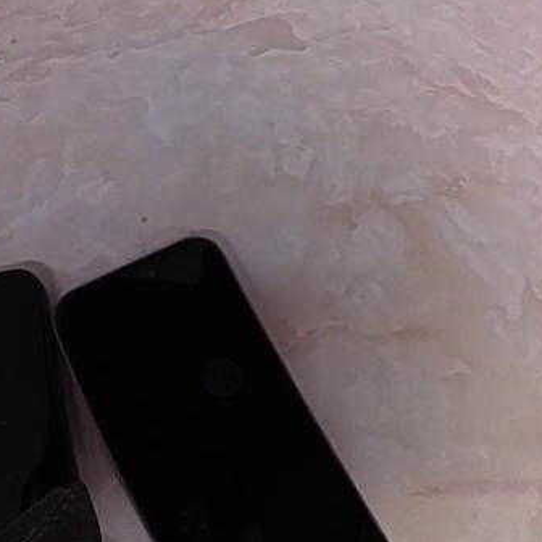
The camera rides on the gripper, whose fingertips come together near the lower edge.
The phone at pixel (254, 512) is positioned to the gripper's left.
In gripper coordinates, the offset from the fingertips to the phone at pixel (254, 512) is 2.3 cm to the left, 7.5 cm down and 5.8 cm forward.
